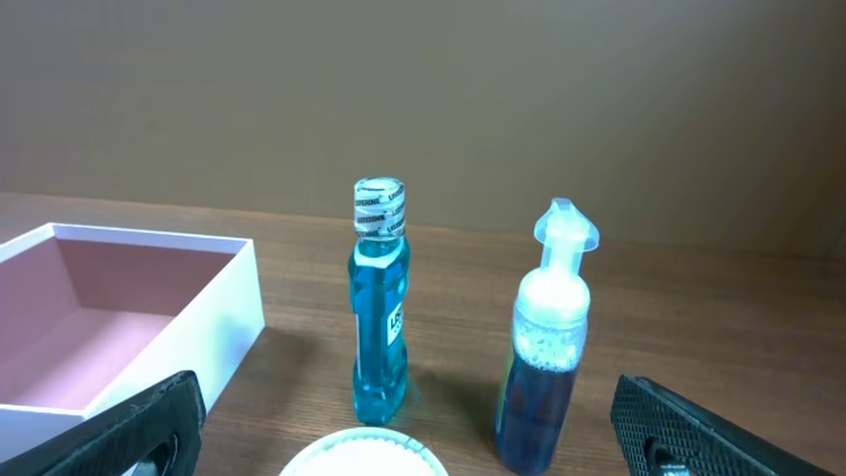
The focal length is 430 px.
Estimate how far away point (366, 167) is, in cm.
60.7
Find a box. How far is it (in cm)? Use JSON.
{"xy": [130, 303], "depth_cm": 41.0}
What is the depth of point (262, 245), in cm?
55.7
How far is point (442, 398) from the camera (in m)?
0.34
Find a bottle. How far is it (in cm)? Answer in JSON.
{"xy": [553, 295], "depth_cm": 24.6}
